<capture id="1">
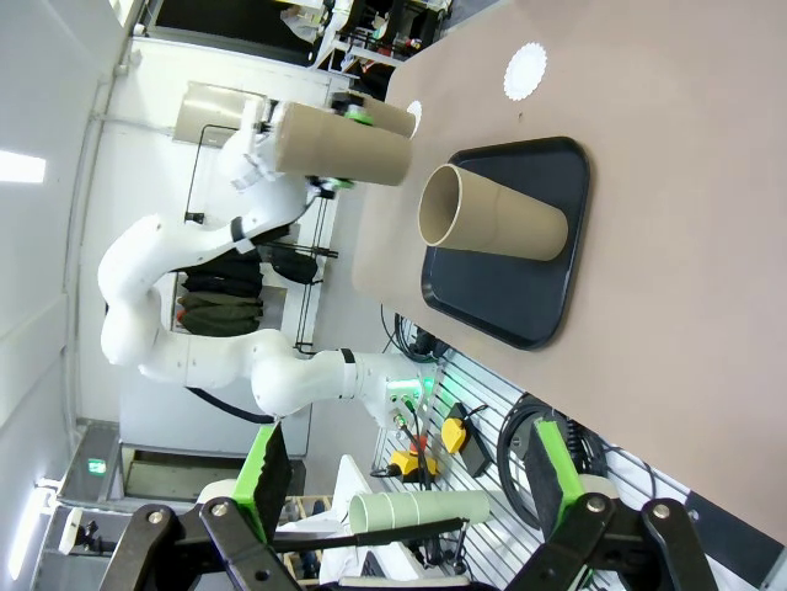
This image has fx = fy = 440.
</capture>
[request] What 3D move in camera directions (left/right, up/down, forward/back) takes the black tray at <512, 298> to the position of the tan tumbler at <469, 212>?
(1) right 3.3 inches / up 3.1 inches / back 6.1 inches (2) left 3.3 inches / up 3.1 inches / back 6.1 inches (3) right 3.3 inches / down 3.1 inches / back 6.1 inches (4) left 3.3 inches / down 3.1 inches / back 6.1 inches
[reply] 2
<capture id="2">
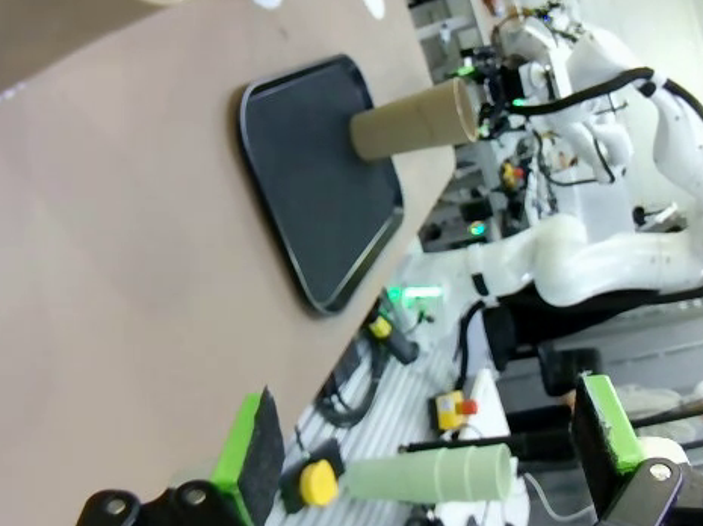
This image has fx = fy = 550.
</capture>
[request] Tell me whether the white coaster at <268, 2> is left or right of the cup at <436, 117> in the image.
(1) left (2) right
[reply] 1
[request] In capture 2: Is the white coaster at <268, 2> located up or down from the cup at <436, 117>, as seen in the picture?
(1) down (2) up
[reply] 2
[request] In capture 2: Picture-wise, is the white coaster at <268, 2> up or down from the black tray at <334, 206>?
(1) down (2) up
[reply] 2
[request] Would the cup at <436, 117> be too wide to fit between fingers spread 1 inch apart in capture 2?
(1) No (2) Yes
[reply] 2
